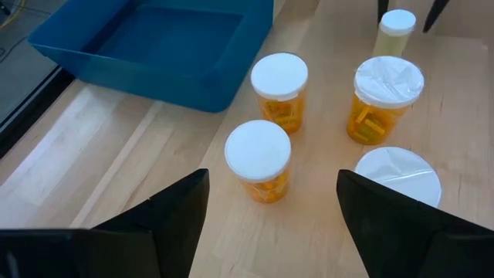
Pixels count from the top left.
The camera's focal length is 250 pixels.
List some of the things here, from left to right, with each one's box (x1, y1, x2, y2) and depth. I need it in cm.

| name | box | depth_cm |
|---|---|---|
| blue plastic bin | [29, 0, 273, 112] | 33.2 |
| orange pill bottle | [225, 120, 291, 203] | 16.7 |
| orange pill bottle | [251, 53, 308, 134] | 19.6 |
| orange pill bottle | [347, 56, 425, 145] | 17.6 |

